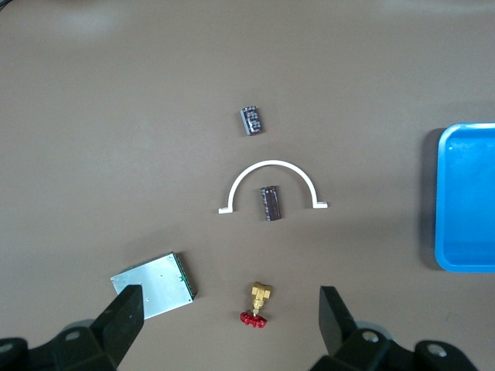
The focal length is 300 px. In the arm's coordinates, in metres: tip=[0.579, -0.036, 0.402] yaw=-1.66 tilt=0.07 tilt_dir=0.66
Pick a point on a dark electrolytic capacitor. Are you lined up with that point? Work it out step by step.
Dark electrolytic capacitor: at (268, 192)
Where the gripper would land: (255, 213)
Gap right in the picture ≈ 0.027 m
Gap up in the picture ≈ 0.040 m
Picture right, in the arm's axes = (cos(yaw), sin(yaw)) = (cos(-1.66), sin(-1.66)) = (-0.089, -0.996)
Picture up, in the arm's axes = (-sin(yaw), cos(yaw)) = (0.996, -0.089)
Move = gap right * picture right + gap up * picture up = 0.027 * (-0.089, -0.996) + 0.040 * (0.996, -0.089) = (0.037, -0.030) m
Target = tip + move = (0.579, -0.036) + (0.037, -0.030) = (0.616, -0.066) m
Distance to move = sqrt(0.037^2 + (-0.030)^2) = 0.048 m
Lined up (within 0.02 m)? 0.048 >= 0.02, so no
